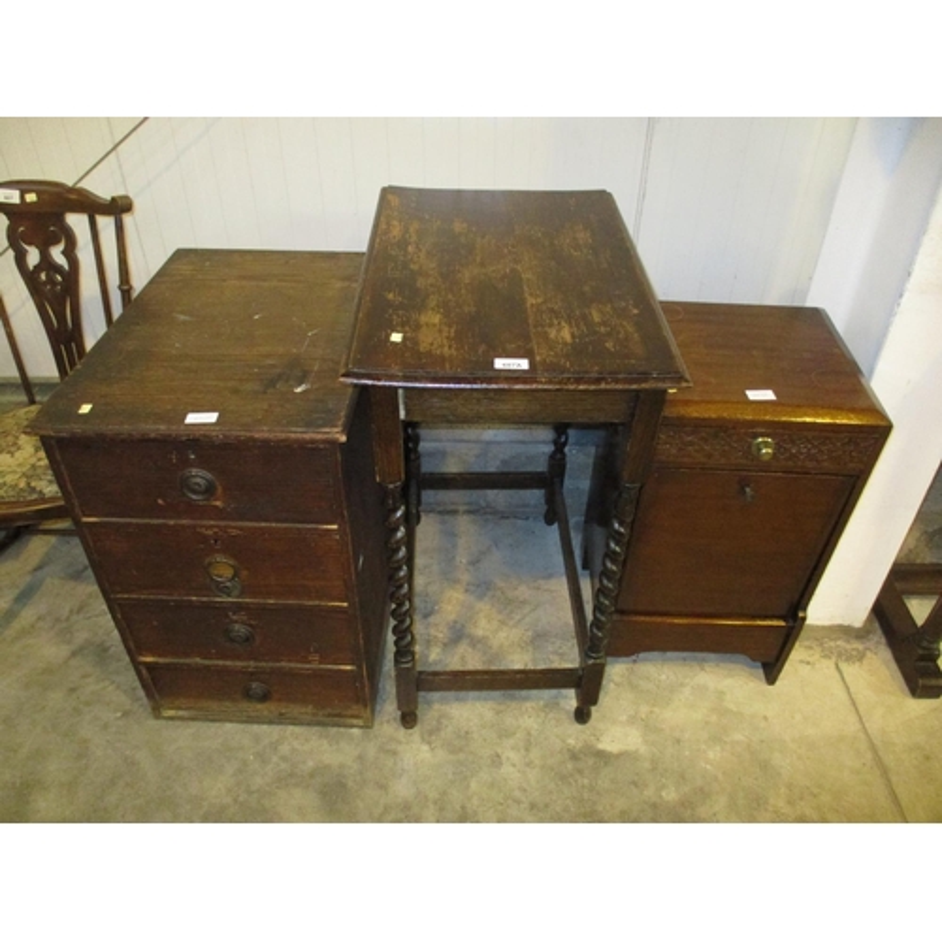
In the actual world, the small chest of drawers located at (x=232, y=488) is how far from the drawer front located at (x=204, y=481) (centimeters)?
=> 4 centimeters
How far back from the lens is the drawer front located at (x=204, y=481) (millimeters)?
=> 1433 millimeters
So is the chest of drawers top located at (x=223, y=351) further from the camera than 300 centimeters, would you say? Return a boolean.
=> False
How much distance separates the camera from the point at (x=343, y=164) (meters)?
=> 1.95 meters
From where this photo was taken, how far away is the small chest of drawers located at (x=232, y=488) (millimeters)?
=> 1448 millimeters
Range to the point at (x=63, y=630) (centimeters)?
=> 198 centimeters
